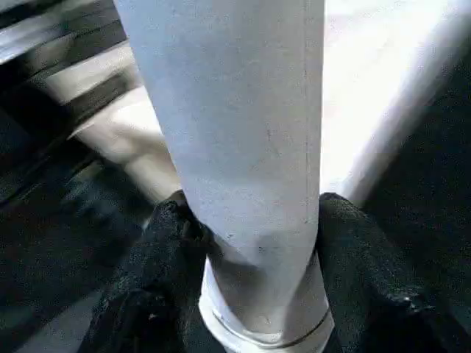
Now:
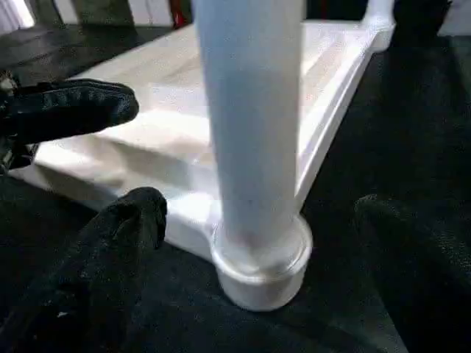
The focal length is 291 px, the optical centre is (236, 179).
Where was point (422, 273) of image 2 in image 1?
on the gripper
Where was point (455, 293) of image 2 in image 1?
on the gripper
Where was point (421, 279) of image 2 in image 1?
on the gripper
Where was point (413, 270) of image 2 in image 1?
on the gripper
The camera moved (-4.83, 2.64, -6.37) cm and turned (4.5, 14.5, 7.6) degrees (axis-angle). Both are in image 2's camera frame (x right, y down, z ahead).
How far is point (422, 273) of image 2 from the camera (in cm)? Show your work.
In image 1: it moves with the camera, so can't triangulate
Estimated depth ≈ 7.2 cm
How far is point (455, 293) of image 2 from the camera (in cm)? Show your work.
In image 1: it moves with the camera, so can't triangulate
Estimated depth ≈ 6.4 cm
